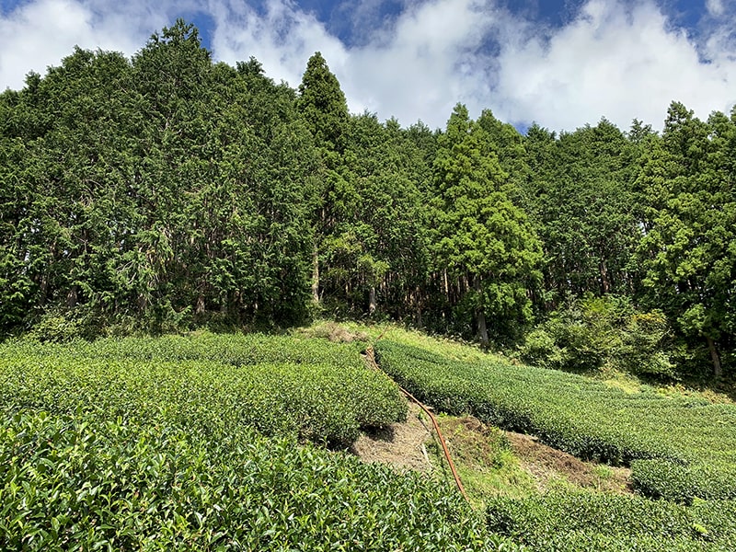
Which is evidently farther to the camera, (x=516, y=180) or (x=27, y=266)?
(x=516, y=180)

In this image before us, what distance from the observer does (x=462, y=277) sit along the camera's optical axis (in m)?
23.5

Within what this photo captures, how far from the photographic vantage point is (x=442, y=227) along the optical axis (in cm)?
1986

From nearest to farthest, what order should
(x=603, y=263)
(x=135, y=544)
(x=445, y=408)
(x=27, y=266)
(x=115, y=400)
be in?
(x=135, y=544) → (x=115, y=400) → (x=445, y=408) → (x=27, y=266) → (x=603, y=263)

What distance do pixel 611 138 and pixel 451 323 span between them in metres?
20.0

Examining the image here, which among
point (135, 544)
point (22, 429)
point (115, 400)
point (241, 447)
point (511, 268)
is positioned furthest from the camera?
point (511, 268)

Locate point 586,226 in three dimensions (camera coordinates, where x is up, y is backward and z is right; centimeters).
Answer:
(296, -2241, 1315)

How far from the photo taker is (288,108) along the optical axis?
19.8 metres

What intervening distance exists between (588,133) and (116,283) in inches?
1277

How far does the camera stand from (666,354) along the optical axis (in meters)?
16.9

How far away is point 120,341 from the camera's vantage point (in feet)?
38.1

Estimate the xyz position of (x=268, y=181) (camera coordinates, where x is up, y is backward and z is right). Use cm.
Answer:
(401, -1584, -425)

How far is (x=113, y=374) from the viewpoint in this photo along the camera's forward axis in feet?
20.1

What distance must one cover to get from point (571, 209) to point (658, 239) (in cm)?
556

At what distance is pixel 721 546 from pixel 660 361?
1531 cm

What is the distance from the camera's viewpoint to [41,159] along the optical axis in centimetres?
1336

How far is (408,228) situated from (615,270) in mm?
12818

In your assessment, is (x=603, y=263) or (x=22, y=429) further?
(x=603, y=263)

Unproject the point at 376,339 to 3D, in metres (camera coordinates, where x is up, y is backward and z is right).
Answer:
(-2.89, -17.06, 0.40)

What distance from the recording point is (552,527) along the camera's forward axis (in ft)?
14.9

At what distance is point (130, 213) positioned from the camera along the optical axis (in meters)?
13.5

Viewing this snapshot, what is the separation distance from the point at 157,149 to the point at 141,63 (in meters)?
5.17
